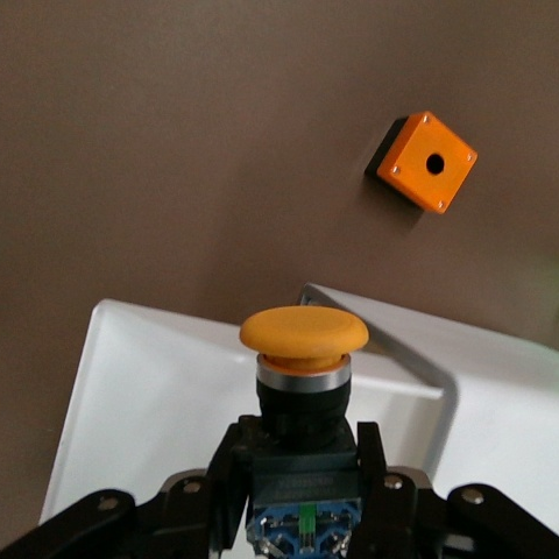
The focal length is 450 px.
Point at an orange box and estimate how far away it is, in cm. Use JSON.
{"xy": [420, 157], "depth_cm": 44.9}
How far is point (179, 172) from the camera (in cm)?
43.7
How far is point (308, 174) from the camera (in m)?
0.478
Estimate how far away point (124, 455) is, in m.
0.252
